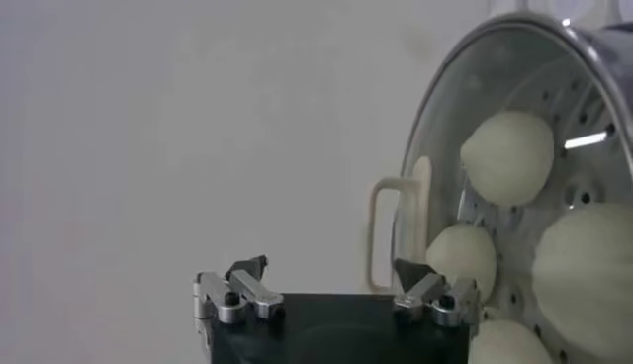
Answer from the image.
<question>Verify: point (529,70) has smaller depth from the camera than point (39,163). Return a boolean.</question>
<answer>True</answer>
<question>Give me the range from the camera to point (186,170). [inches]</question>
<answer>~24.1 inches.</answer>
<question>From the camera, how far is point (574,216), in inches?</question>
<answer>~7.1 inches.</answer>
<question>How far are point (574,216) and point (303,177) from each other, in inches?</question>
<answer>~18.0 inches.</answer>
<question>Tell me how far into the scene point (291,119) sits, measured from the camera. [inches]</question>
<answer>~24.1 inches.</answer>
